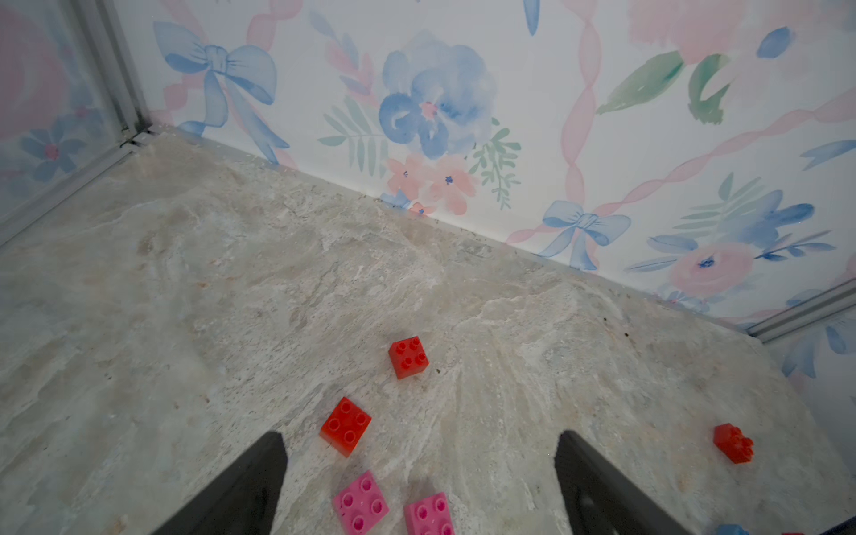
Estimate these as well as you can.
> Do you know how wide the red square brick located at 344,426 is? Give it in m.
I'd put it at 0.031 m.
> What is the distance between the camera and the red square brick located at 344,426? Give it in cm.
That's 25.4 cm.
